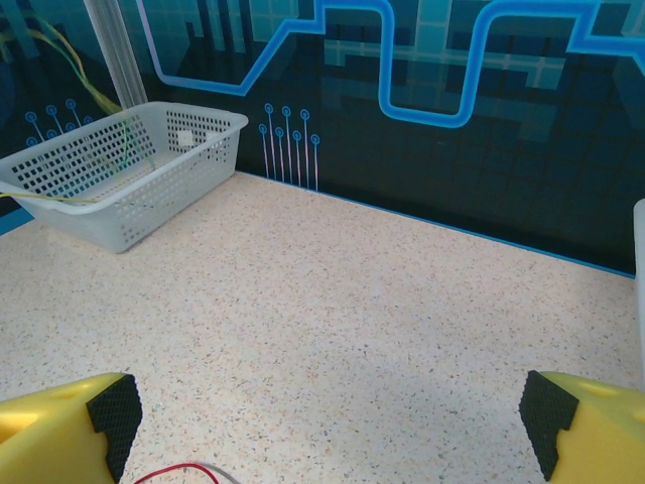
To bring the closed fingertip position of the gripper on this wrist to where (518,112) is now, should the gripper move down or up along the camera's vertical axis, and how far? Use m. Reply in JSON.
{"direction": "up", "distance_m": 0.198}

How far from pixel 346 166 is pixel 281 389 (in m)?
0.391

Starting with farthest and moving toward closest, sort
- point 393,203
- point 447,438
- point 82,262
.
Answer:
point 393,203 > point 82,262 > point 447,438

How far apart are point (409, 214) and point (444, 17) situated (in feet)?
0.927

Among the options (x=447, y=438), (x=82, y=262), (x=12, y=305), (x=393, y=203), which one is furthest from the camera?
(x=393, y=203)

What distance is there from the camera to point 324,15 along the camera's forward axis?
21.18 inches

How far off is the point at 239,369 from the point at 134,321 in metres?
0.154

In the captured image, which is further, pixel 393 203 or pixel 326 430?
pixel 393 203

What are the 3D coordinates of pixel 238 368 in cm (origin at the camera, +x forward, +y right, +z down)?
(41.1, -8.9, 12.8)

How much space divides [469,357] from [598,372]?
0.124m

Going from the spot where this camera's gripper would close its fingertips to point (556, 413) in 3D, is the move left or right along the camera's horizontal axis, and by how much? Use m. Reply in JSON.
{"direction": "right", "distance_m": 0.047}

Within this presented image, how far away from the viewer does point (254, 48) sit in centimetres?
62.3

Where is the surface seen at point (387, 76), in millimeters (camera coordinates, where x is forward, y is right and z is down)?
(538, 87, -233)

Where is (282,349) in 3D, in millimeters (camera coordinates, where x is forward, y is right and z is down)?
(428, -45, 112)

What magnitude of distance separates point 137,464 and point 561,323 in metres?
0.453

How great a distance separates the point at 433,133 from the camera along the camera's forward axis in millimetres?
549

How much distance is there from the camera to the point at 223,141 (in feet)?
2.137

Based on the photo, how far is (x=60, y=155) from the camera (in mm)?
655

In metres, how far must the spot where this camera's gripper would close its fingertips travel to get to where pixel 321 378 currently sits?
0.320

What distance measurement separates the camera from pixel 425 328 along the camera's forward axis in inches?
17.43

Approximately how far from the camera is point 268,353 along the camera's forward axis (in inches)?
16.72

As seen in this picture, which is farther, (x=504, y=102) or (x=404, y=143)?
(x=404, y=143)

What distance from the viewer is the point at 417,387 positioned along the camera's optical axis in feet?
1.264

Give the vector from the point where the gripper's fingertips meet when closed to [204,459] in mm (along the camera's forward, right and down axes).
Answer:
(246, -105, 150)

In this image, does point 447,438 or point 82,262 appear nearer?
point 447,438

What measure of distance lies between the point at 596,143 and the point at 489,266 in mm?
188

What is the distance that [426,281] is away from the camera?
50.2 centimetres
